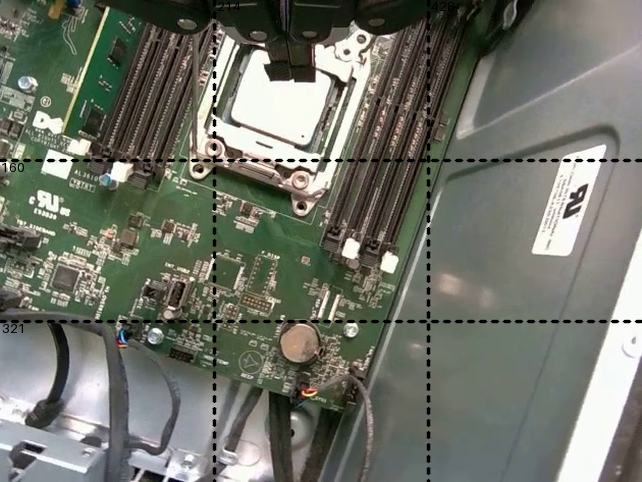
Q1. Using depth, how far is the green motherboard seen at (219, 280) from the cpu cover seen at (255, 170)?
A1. 0.059 metres.

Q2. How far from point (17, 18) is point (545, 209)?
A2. 0.250 metres.

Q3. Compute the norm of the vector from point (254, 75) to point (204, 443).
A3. 0.199 metres.

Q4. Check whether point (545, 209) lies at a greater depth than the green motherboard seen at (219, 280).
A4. No.

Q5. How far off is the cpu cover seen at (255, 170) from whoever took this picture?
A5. 0.202 metres.

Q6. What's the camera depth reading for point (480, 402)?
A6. 0.115 metres.

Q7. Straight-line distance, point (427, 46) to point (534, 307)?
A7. 0.161 metres.

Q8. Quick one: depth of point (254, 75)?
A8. 0.199 metres.

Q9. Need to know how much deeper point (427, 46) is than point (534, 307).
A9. 0.106 metres.

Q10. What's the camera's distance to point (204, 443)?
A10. 0.224 metres.

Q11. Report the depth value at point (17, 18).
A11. 0.196 metres.

